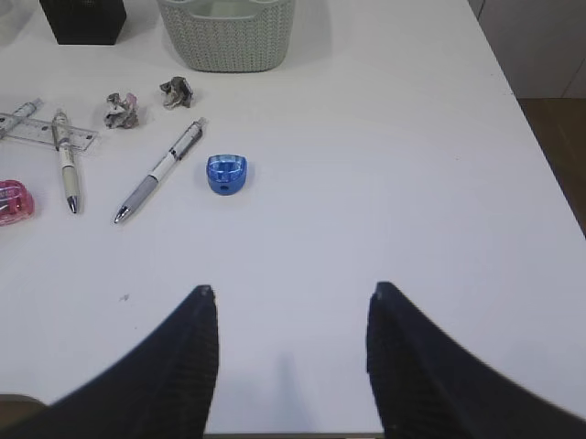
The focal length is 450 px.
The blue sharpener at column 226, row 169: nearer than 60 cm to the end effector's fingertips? Yep
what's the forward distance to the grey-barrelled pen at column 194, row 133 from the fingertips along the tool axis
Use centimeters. ~35.5 cm
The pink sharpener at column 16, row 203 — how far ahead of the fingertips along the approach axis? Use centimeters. ~26.8 cm
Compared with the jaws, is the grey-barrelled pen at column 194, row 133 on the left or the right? Left
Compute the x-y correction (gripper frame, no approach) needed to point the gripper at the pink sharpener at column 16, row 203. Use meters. 0.235 m to the left and 0.092 m down
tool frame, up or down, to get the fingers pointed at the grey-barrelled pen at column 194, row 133 Down
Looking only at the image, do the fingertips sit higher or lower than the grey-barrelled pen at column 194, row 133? Lower
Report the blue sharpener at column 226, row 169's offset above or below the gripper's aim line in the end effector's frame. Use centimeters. 7.5 cm down
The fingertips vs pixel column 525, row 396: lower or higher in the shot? Higher
